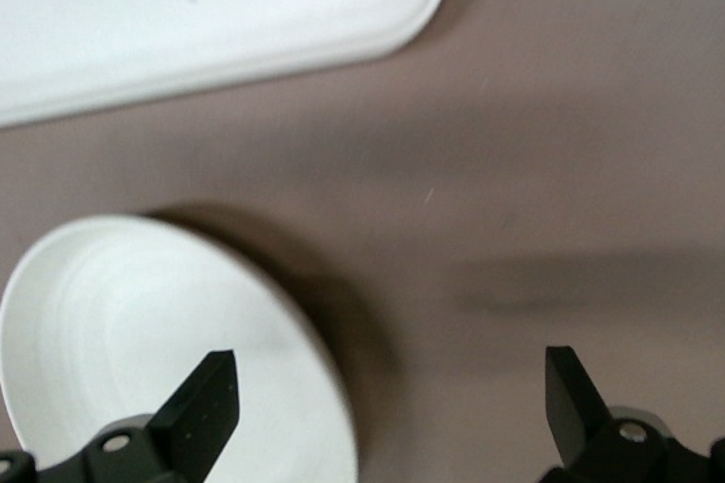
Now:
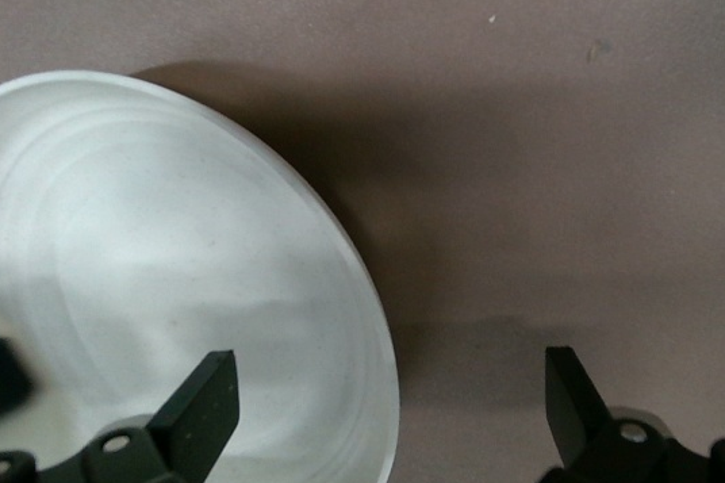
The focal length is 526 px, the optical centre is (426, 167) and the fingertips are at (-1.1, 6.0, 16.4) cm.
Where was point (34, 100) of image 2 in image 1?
[72, 241]
